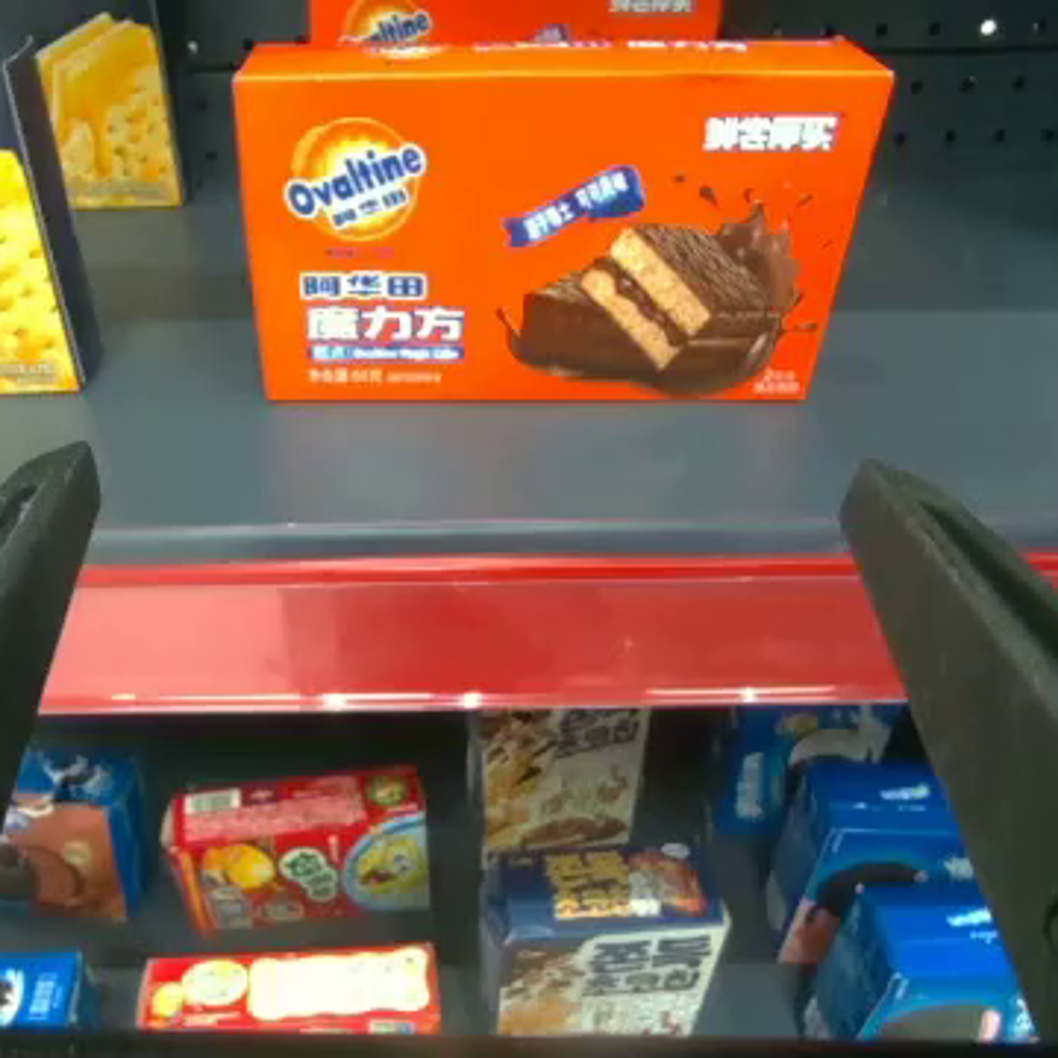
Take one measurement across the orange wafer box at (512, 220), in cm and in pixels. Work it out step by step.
Actual size ≈ 16.9 cm
Endpoints: (245, 220), (853, 220)
Apparent size = 853 − 245 = 608 px
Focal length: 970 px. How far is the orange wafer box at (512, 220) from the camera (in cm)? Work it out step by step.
Distance = focal length × actual size / apparent size = 970 × 16.9 / 608 = 27.0 cm
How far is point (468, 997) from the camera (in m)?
0.492
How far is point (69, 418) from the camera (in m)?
0.299
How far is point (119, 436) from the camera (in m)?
0.291
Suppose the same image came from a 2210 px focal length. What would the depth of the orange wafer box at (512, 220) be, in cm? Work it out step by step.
Distance = focal length × actual size / apparent size = 2210 × 16.9 / 608 = 61.4 cm
